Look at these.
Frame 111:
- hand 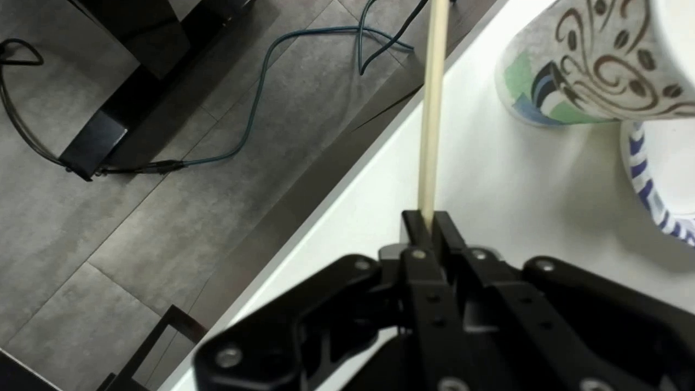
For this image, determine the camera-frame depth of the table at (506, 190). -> 9.6 inches
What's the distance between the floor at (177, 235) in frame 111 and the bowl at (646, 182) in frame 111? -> 39.9 inches
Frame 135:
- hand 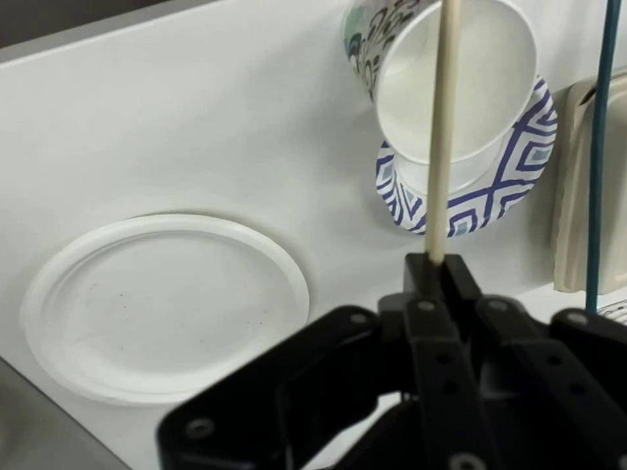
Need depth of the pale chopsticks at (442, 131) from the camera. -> 6.1 inches
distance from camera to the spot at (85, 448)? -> 19.3 inches
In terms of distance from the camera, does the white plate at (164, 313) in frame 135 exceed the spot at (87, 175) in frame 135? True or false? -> true
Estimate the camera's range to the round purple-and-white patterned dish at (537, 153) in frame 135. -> 14.9 inches
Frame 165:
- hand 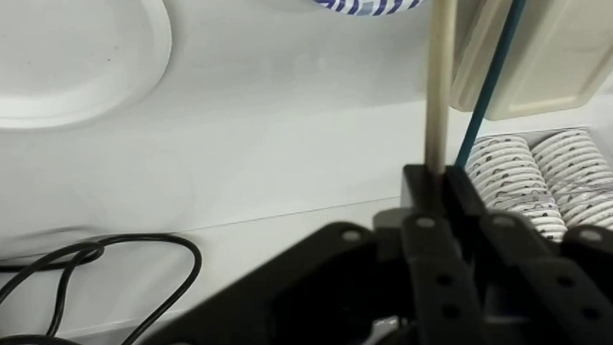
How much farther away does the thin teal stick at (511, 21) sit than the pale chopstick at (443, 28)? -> 7.5 inches
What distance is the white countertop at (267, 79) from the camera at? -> 18.5 inches
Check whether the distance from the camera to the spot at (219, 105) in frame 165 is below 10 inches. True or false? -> false
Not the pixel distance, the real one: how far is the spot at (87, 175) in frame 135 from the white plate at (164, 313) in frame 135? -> 5.6 inches
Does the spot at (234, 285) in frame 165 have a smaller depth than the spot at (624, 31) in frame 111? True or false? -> true
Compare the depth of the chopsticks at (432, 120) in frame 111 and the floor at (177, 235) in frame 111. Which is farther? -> the floor
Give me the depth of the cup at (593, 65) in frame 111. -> 6.3 inches
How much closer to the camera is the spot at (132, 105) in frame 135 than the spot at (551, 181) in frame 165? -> 12.0 inches
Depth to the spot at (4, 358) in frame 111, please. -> 37.8 inches
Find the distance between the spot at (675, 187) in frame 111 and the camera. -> 10.4 inches
